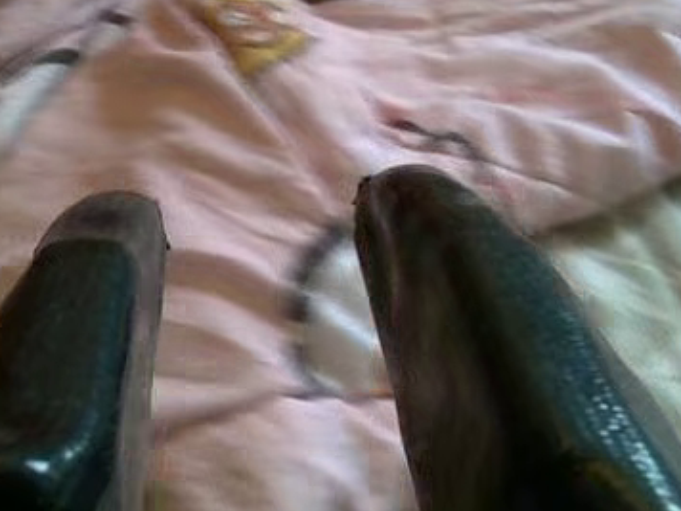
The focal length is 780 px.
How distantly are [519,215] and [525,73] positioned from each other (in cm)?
9.3

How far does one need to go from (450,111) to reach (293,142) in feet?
0.331

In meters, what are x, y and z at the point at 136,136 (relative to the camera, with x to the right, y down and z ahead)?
(-0.091, -0.052, 0.327)

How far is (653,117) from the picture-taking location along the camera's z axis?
1.319 feet

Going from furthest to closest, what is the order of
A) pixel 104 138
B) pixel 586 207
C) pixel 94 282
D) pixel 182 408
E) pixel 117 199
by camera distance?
pixel 586 207
pixel 104 138
pixel 182 408
pixel 117 199
pixel 94 282

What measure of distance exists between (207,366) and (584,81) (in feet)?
0.872

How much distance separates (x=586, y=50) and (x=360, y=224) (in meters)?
0.365

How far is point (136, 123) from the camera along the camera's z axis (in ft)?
1.098

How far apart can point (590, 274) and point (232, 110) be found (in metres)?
0.191

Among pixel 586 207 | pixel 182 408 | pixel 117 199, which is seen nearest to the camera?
pixel 117 199

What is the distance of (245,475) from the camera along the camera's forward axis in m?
0.243

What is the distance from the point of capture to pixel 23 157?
13.62 inches

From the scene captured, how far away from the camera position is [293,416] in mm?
258

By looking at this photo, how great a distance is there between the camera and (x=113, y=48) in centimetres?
39.4

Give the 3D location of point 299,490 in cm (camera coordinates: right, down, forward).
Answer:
(-1.4, 7.5, 24.6)

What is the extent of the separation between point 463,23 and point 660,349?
21.7cm

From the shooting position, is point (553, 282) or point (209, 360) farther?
point (209, 360)

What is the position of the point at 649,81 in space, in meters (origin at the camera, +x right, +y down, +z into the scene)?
(0.159, -0.091, 0.416)

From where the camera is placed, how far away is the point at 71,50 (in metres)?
0.430

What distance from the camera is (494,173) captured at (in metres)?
0.366

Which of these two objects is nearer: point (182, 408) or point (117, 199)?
point (117, 199)

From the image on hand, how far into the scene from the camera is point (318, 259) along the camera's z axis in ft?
0.960

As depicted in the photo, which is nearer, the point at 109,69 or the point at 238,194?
the point at 238,194
